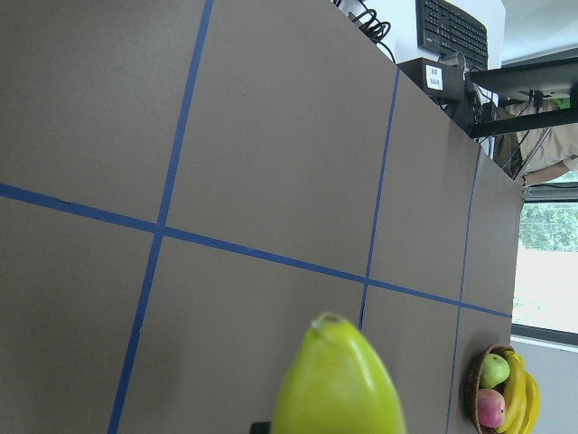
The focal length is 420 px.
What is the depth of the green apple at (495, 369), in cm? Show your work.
Actual size ≈ 7.7 cm
Edges: (493, 387), (498, 354)
Apparent size = √((498 - 493)² + (387 - 354)²) = 33 px
Distance = focal length × actual size / apparent size = 420 × 7.7 / 33 = 98.0 cm
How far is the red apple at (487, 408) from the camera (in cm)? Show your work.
Actual size ≈ 5.9 cm
Edges: (477, 408), (504, 408)
Apparent size = 504 - 477 = 27 px
Distance = focal length × actual size / apparent size = 420 × 5.9 / 27 = 91.8 cm
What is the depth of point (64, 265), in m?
0.373
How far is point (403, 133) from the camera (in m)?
0.791
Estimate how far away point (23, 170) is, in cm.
35.1
